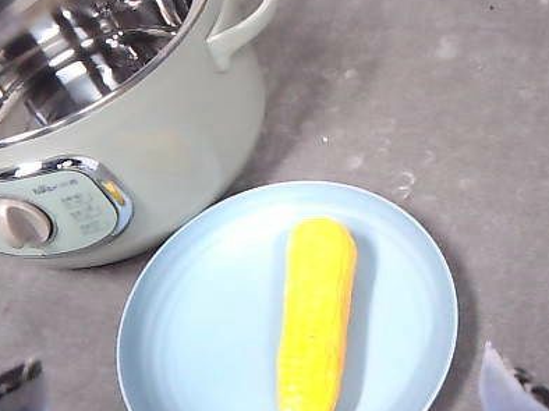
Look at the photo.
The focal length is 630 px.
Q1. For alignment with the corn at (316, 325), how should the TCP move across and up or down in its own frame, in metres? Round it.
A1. Right by 0.03 m, down by 0.08 m.

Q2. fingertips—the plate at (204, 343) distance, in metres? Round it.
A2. 0.26 m.

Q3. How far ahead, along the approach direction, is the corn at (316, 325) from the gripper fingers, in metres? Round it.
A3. 0.19 m.

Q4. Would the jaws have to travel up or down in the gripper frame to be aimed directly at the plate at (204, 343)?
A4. Down.

